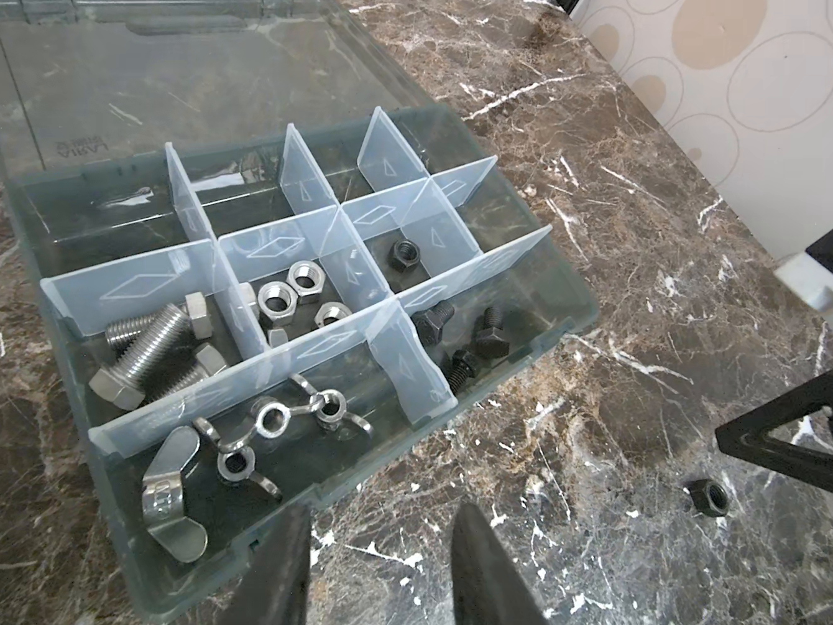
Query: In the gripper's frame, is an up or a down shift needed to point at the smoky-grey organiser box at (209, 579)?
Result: down
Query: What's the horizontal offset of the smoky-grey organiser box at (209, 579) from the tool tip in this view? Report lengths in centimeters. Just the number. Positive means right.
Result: -6.3
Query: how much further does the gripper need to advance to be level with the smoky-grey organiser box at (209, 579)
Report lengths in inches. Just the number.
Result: 1.2
